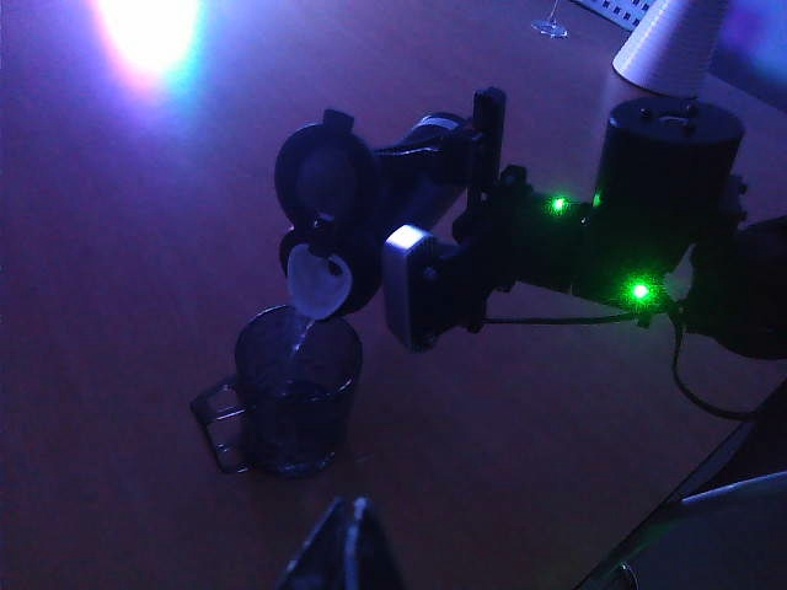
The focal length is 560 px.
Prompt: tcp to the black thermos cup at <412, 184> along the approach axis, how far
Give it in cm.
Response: 27.1 centimeters.

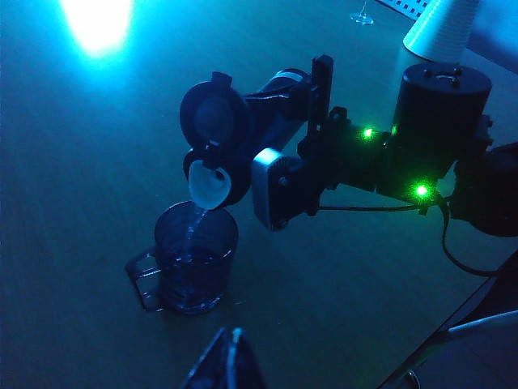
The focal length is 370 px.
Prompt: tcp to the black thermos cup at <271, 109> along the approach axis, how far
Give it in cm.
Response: 25.8 centimeters.

